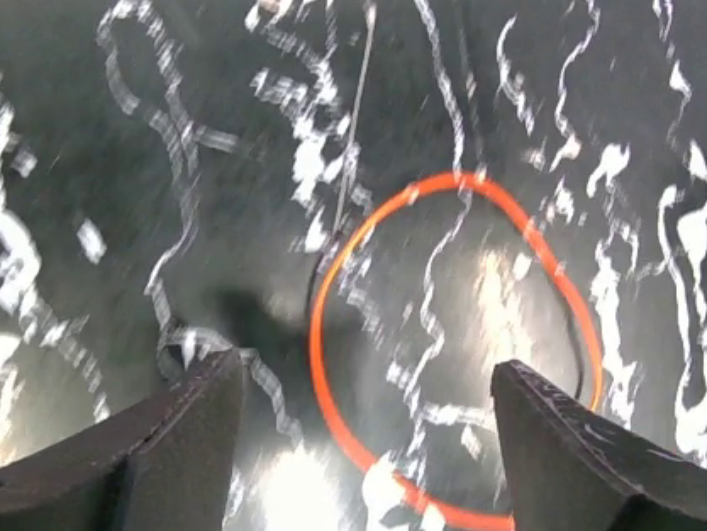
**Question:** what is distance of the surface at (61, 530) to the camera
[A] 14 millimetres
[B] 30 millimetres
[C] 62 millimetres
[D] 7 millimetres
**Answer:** C

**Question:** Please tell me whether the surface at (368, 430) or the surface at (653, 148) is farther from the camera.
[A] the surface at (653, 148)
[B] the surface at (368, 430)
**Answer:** A

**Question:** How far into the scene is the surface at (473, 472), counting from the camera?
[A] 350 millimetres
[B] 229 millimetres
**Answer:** B

